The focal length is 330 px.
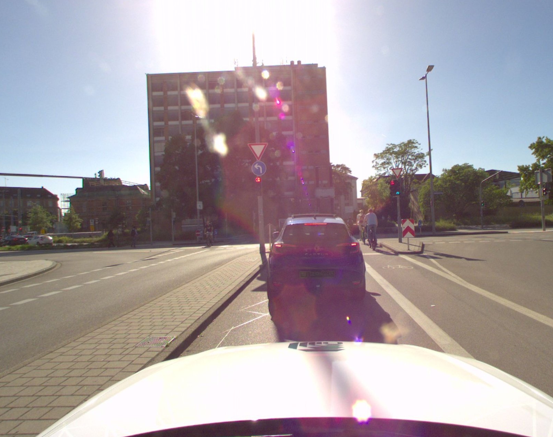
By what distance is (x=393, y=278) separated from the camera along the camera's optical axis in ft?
25.6

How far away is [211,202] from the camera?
5048cm

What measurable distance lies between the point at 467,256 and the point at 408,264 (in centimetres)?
282

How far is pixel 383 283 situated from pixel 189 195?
47.9m

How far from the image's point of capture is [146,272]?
11264 mm

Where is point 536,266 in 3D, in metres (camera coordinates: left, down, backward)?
(-7.35, 1.33, -8.68)

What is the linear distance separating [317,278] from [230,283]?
241cm

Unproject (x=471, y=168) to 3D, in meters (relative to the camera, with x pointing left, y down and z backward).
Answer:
(-24.78, -6.19, -39.77)

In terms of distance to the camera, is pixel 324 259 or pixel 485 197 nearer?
pixel 324 259

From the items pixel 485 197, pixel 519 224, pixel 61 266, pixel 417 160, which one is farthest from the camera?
pixel 417 160

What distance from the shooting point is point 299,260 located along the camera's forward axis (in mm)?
5755

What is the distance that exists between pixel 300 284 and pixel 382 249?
973cm

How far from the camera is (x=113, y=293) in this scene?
26.1ft

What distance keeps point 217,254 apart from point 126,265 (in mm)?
3822

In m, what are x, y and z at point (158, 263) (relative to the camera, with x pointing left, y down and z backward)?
(4.57, 1.74, -13.70)

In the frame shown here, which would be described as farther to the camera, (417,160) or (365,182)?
(365,182)

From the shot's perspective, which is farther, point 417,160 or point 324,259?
point 417,160

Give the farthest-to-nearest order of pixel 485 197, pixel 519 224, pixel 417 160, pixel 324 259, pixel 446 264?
pixel 417 160, pixel 485 197, pixel 519 224, pixel 446 264, pixel 324 259

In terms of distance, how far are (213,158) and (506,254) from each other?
44.3 metres

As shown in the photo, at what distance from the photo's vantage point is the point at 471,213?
168 ft

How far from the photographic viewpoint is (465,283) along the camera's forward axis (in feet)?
23.0

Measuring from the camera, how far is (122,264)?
569 inches

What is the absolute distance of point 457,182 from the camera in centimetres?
3952
